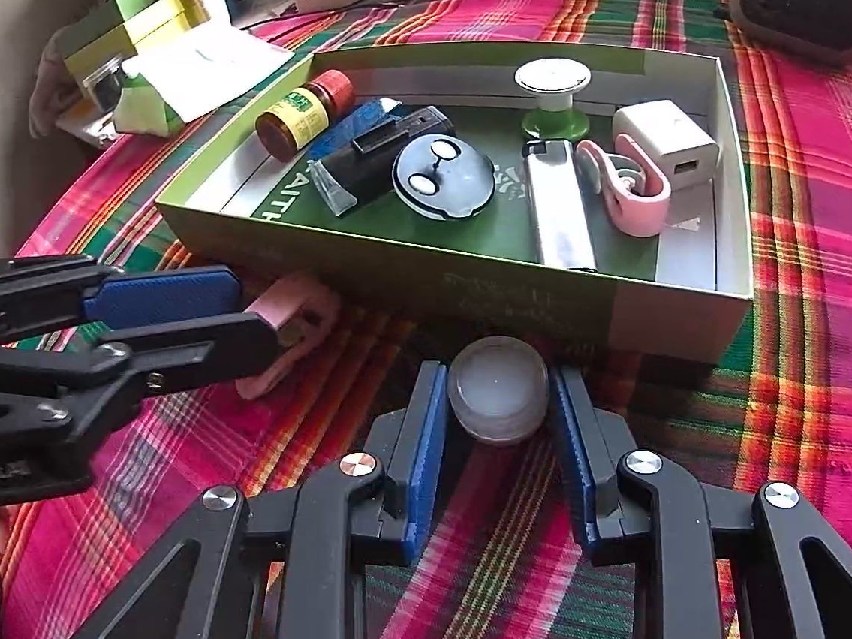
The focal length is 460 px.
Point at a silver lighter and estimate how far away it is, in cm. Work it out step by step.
Pixel: (557, 207)
Edges: (531, 211), (582, 201)
Size in pixels = sqrt((582 - 531)**2 + (211 - 201)**2) = 52 px
Real size ~ 2.0 cm
Depth = focal length * real size / size in pixels = 460 * 2.0 / 52 = 17.7 cm
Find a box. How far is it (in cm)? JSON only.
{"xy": [674, 295], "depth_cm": 11.4}
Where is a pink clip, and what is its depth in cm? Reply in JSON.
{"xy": [636, 200], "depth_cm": 15.9}
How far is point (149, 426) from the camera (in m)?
0.140
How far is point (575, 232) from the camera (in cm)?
16.2
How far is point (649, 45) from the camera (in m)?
0.291
